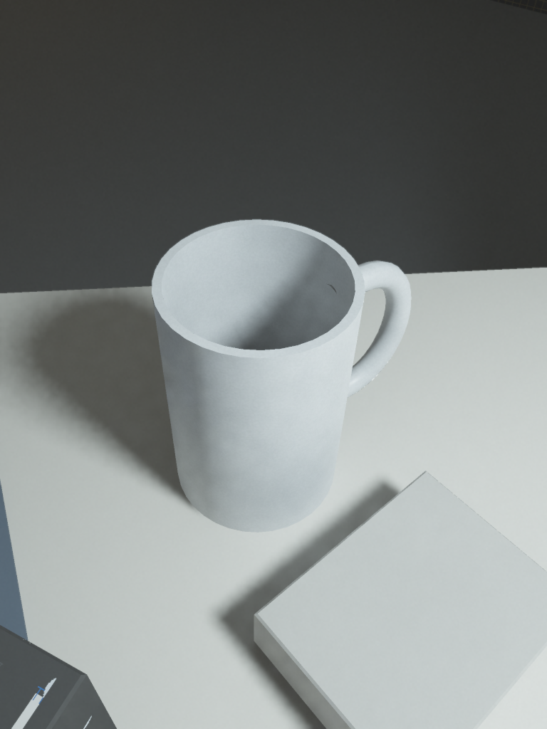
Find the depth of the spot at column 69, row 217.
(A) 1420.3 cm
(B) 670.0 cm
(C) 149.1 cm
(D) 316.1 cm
C
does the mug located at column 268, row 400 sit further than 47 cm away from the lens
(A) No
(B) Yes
A
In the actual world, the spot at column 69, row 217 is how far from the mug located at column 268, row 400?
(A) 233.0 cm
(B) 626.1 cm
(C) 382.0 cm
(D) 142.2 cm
D
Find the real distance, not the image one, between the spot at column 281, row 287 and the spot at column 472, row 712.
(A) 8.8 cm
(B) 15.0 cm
B
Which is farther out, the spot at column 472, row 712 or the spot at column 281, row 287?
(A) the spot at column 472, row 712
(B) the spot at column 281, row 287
B
